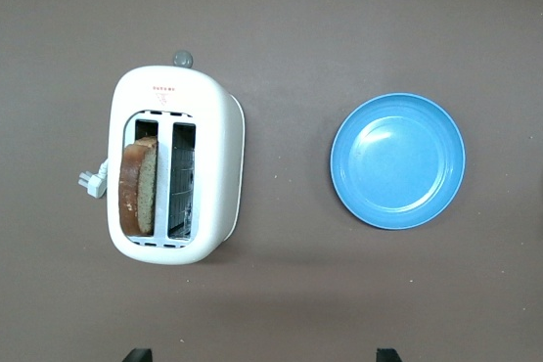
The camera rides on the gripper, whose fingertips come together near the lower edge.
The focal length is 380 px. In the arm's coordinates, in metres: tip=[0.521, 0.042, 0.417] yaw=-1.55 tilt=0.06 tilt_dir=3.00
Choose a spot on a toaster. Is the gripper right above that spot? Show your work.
Toaster: at (213, 161)
Spot straight below the gripper: (286, 212)
Error right in the image ≈ -0.074 m
Error up in the image ≈ 0.081 m
Image right, in the arm's axes = (cos(yaw), sin(yaw)) = (cos(-1.55), sin(-1.55)) = (0.021, -1.000)
Image up, in the arm's axes = (-sin(yaw), cos(yaw)) = (1.000, 0.021)
Move = error right × image right + error up × image up = -0.074 × (0.021, -1.000) + 0.081 × (1.000, 0.021) = (0.079, 0.076) m
Goal = tip + move = (0.521, 0.042) + (0.079, 0.076) = (0.600, 0.118) m
Distance to move = √(0.079² + 0.076²) = 0.110 m
Lined up (within 0.02 m)? 0.110 ≥ 0.02, so no
